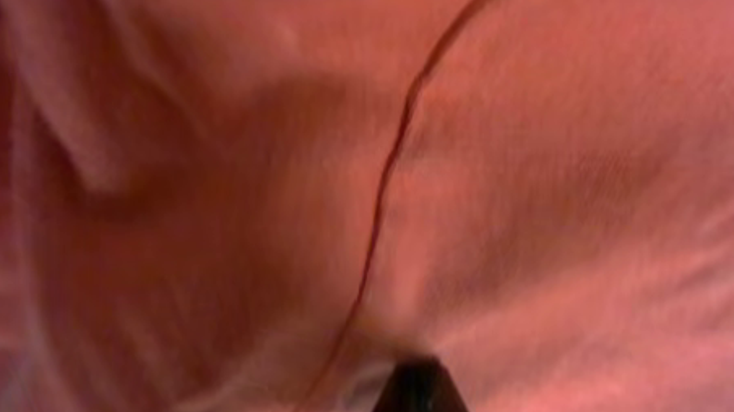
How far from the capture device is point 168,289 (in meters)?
0.092

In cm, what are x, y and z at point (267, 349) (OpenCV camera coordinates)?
(-1.7, 2.5, 9.6)

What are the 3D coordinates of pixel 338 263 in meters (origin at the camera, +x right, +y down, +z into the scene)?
(-0.004, 0.010, 0.089)

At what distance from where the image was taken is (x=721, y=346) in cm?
9.7

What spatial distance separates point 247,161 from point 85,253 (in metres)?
0.031

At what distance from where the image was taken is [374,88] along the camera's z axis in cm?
7.8

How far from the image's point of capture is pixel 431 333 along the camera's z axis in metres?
0.094

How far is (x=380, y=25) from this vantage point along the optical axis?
0.075m

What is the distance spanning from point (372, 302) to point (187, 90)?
0.045m

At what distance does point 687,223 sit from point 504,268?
3.3 cm

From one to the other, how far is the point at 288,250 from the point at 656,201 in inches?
2.47

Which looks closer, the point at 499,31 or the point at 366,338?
the point at 499,31

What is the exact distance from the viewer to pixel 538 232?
0.286 feet

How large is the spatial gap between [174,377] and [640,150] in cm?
8.9

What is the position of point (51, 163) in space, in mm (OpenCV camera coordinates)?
(-47, -6, 84)

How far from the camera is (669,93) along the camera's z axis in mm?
78

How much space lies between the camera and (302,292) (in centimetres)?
9.1

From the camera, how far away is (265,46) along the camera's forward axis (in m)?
0.076

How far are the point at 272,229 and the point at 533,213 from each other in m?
0.043
